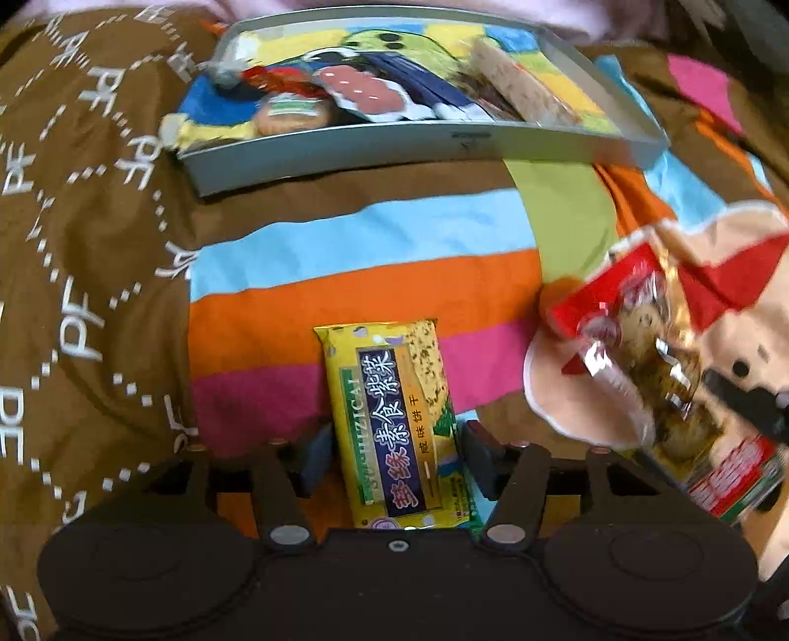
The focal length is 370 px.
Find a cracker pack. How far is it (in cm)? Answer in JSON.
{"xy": [395, 426], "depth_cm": 13.8}
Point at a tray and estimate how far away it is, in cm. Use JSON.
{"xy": [234, 165], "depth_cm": 17.8}
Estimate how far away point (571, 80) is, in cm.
28.8
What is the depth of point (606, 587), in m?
0.042
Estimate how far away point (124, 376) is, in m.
0.130
